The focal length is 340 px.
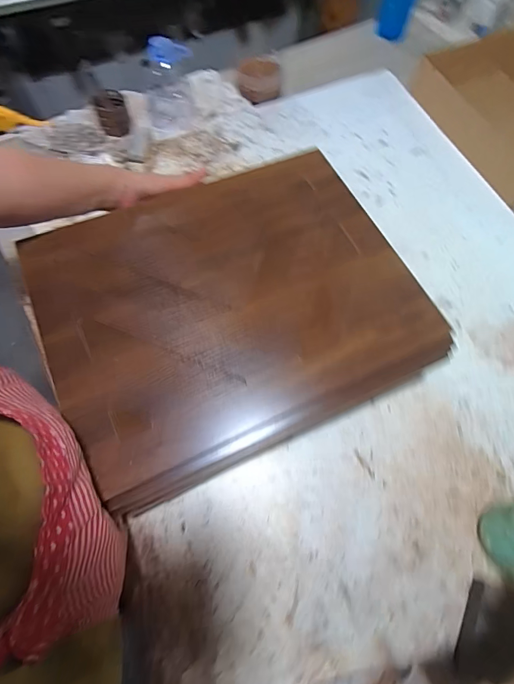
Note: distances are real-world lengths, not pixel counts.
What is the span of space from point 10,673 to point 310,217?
1.586 ft

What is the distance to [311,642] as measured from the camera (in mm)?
389

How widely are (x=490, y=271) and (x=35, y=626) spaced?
2.357ft

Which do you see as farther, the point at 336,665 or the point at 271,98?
the point at 271,98

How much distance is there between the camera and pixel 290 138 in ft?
2.396

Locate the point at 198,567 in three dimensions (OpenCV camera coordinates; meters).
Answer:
(-0.071, 0.274, 0.412)

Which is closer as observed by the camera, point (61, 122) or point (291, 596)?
point (291, 596)

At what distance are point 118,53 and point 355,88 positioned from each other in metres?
1.241

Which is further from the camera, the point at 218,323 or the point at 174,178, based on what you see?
the point at 174,178

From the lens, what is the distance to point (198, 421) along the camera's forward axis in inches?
13.76

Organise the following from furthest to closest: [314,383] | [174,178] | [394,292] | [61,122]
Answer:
[61,122], [174,178], [394,292], [314,383]

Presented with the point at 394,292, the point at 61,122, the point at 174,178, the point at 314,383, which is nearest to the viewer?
the point at 314,383

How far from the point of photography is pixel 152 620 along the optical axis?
0.389 metres

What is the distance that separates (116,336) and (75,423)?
99 mm

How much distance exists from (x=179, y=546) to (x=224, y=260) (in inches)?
14.15

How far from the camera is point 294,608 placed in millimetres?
397

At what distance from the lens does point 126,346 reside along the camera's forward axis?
0.379 meters

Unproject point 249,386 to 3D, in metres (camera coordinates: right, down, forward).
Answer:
(-0.008, 0.047, 0.365)

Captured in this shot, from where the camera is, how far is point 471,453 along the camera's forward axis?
1.569ft

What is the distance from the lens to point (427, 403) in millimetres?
499

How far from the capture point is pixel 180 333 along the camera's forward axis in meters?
0.386

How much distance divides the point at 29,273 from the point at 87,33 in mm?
1586

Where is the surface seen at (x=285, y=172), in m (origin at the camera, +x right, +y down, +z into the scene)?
(0.040, -0.238, 0.490)
